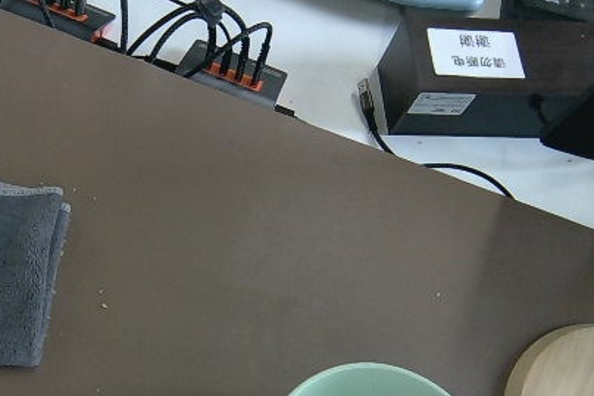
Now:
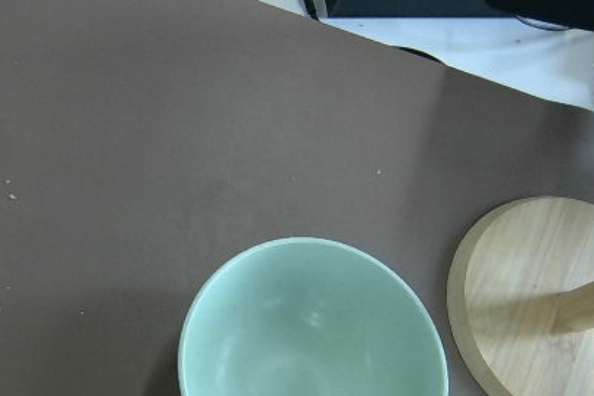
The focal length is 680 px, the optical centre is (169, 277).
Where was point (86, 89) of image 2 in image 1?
[172, 209]
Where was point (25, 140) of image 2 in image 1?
[117, 254]
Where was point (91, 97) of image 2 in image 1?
[177, 217]
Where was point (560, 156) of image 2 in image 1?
out of view
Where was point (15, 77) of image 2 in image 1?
[110, 196]
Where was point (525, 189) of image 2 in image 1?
[577, 315]
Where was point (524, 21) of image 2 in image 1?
hidden
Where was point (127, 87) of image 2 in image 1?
[209, 208]
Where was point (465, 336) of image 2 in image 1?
out of view
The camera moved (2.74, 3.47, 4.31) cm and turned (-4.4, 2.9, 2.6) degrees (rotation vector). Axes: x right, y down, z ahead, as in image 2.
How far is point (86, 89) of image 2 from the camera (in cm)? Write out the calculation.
Match in image 1: (172, 209)
Lens distortion: small
With the camera's turn undone = (172, 209) rotated by (4.4, -2.9, -2.6) degrees = (133, 156)
Parallax in y = 156 - 89 = 67 px
Pixels from centre = 156 - 277 = -121 px
Depth = (focal length * move down - pixels from centre * move ahead) / parallax = (680 * 3.47 - (-121) * 4.31) / 67 = (2359.6 - (-521.51)) / 67 = 2881.11 / 67 = 43.0 cm
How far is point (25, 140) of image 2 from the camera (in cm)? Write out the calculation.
Match in image 1: (117, 254)
Lens distortion: small
With the camera's turn undone = (117, 254) rotated by (4.4, -2.9, -2.6) degrees = (80, 204)
Parallax in y = 204 - 140 = 64 px
Pixels from centre = 204 - 277 = -73 px
Depth = (focal length * move down - pixels from centre * move ahead) / parallax = (680 * 3.47 - (-73) * 4.31) / 64 = (2359.6 - (-314.63)) / 64 = 2674.23 / 64 = 41.8 cm
